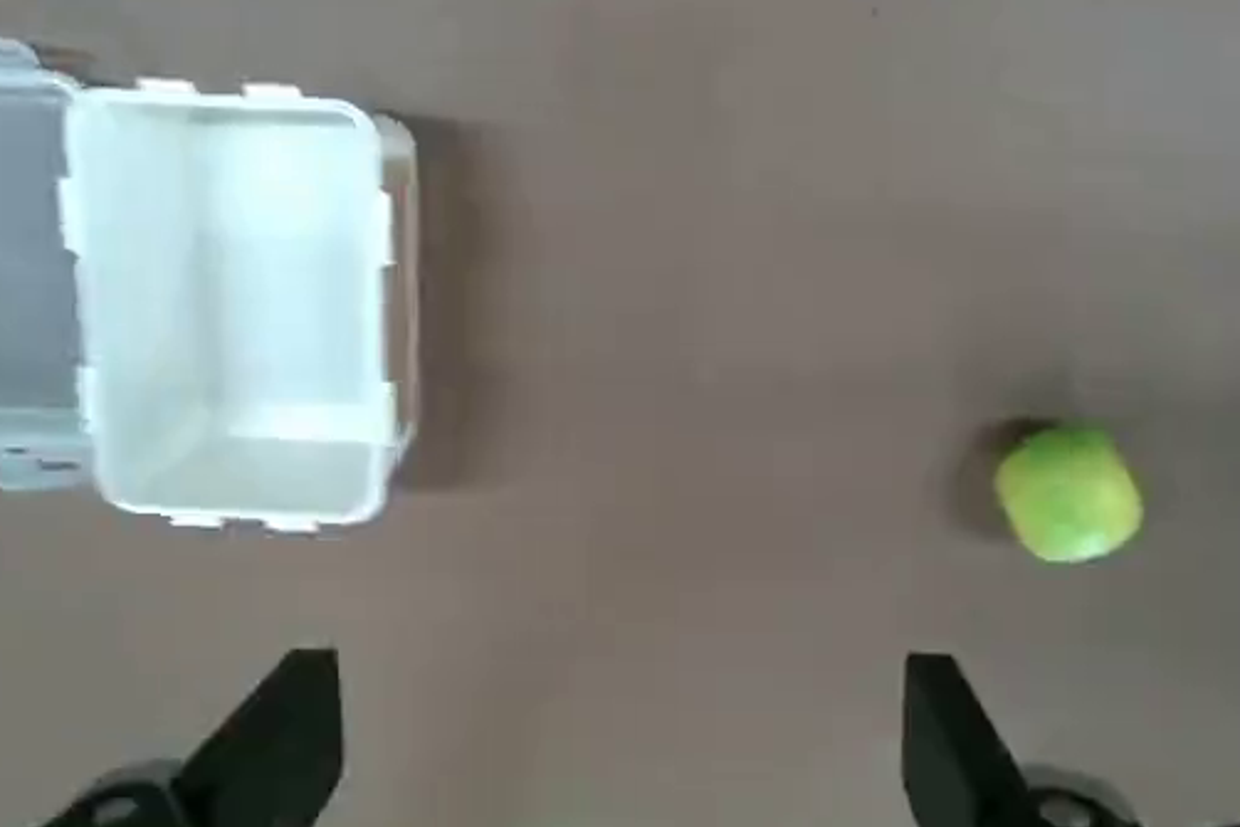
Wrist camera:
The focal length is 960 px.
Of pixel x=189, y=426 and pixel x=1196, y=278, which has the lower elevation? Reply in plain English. Of pixel x=189, y=426 and pixel x=1196, y=278, pixel x=1196, y=278 is lower.
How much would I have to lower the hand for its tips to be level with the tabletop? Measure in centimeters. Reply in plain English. The fingertips are 43.5 centimetres off the tabletop.
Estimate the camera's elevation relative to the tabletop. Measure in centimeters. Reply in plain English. The camera is 57.4 centimetres above the tabletop.
